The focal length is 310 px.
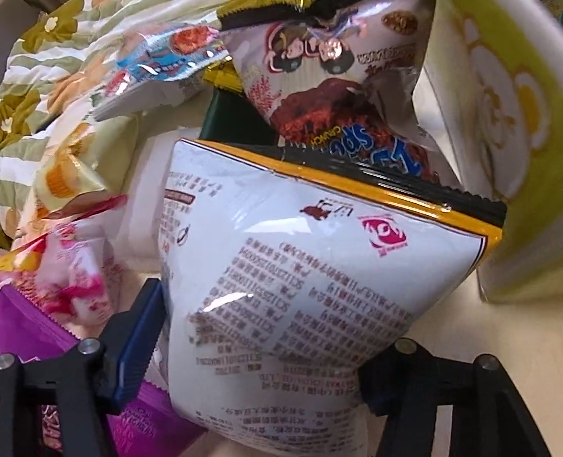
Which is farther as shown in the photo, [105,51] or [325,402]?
[105,51]

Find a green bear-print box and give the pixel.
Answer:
[544,146]

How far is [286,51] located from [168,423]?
0.600 feet

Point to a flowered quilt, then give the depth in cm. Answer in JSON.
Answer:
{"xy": [53, 66], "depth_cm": 71.5}

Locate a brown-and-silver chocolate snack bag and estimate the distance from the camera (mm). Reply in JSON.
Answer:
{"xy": [344, 66], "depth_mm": 102}

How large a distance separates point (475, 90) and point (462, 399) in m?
0.12

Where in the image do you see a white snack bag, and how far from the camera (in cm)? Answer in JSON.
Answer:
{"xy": [309, 287], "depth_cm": 6.3}

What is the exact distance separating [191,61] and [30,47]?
1153 mm

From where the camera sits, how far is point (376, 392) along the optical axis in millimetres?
67

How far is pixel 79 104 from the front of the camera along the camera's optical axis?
0.30m

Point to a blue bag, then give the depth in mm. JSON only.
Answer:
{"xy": [169, 61], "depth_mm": 174}

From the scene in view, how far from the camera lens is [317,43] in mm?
106

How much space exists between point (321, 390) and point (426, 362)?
2.9 cm

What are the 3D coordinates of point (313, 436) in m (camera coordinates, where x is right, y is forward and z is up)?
(0.011, 0.076, -0.062)

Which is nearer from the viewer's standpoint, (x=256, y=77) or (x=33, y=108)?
(x=256, y=77)

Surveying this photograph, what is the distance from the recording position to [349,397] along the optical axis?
7.3cm

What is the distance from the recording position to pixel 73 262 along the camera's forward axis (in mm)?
148

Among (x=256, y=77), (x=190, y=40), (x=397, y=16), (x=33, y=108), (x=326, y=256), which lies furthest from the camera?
(x=33, y=108)

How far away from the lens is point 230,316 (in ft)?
0.23

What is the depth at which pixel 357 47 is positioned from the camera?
0.10 metres

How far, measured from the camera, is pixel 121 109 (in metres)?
0.18

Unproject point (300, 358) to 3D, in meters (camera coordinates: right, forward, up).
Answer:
(0.005, 0.069, -0.031)
